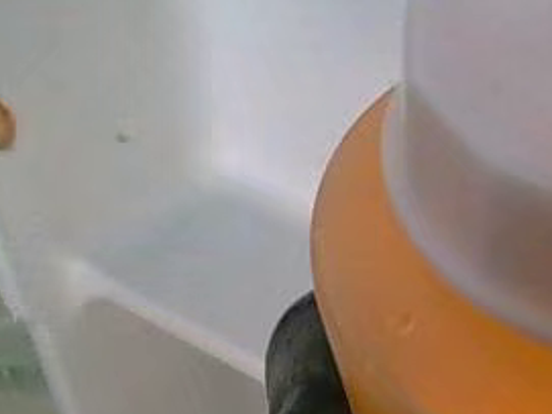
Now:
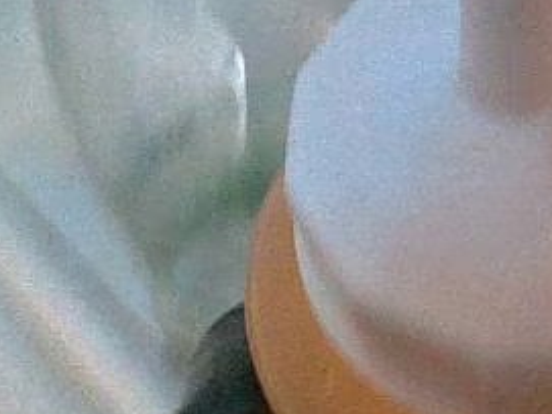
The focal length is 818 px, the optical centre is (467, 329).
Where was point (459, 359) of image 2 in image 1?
moved
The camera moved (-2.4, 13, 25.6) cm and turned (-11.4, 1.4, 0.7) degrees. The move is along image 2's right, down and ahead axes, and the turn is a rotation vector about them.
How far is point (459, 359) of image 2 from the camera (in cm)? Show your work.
In image 1: it moved, so can't triangulate
Estimated depth ≈ 5.3 cm
